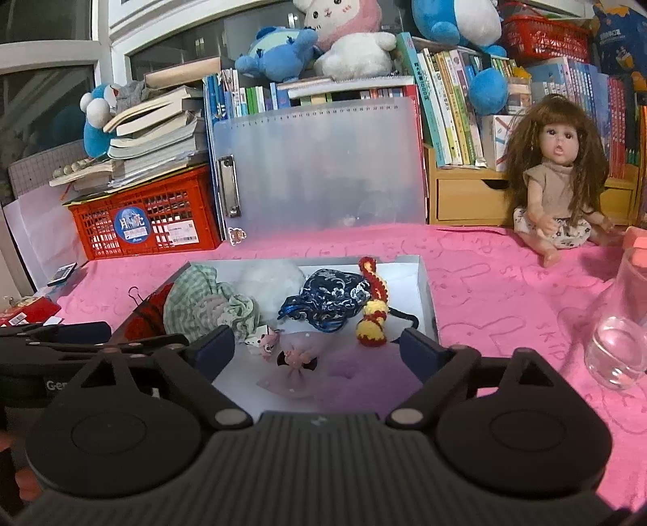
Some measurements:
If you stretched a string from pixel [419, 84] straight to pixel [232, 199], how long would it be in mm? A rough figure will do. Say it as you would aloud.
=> Three hundred sixty-three millimetres
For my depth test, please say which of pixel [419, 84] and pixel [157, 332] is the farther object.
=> Pixel [419, 84]
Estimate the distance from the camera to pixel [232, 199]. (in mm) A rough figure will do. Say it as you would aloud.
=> Four hundred sixty-three millimetres
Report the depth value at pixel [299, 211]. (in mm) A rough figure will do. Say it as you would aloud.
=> Four hundred seventy-eight millimetres
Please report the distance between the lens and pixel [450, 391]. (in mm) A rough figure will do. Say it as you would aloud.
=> Sixty-four millimetres
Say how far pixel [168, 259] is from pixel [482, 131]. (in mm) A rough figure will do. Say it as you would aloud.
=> Six hundred twelve millimetres
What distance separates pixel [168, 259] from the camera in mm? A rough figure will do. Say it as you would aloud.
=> Five hundred millimetres
